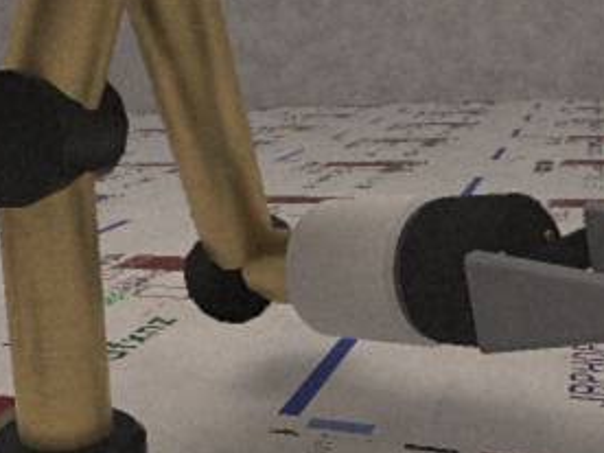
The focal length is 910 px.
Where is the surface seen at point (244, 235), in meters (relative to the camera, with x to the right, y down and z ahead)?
(-0.031, 0.005, 0.478)

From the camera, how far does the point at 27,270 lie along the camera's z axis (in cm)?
35.3

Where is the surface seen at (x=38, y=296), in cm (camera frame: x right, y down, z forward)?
(-10.6, 2.8, 35.5)

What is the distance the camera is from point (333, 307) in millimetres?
430

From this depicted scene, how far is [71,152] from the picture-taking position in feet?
1.104

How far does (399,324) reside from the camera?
0.408m

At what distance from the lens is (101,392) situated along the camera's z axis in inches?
14.83

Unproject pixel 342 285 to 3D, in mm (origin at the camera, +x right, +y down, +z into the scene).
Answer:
(18, 27, 421)

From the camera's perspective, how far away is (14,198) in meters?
0.339

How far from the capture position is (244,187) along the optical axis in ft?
1.499

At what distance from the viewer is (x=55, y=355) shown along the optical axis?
360 millimetres

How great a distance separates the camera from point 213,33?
391 mm
